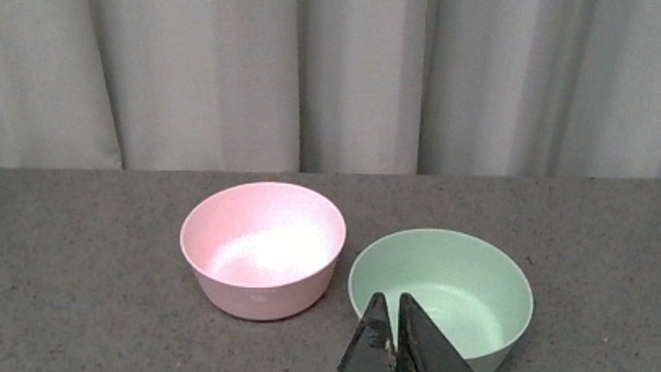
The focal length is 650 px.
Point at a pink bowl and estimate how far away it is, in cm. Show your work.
Location: (262, 242)
Edge pixels: (182, 250), (340, 250)
Span in the image = 340 - 182 = 158 px
Actual span ≈ 11.4 cm
Distance = focal length × actual span / span in the image = 650 × 11.4 / 158 = 46.9 cm
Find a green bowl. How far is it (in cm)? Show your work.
Location: (471, 288)
Edge pixels: (362, 252), (525, 329)
Span in the image = √((525 - 362)² + (329 - 252)²) = 180 px
Actual span ≈ 11.7 cm
Distance = focal length × actual span / span in the image = 650 × 11.7 / 180 = 42.2 cm
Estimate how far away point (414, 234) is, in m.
0.47
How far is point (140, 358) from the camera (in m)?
0.43
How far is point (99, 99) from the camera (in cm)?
58.5
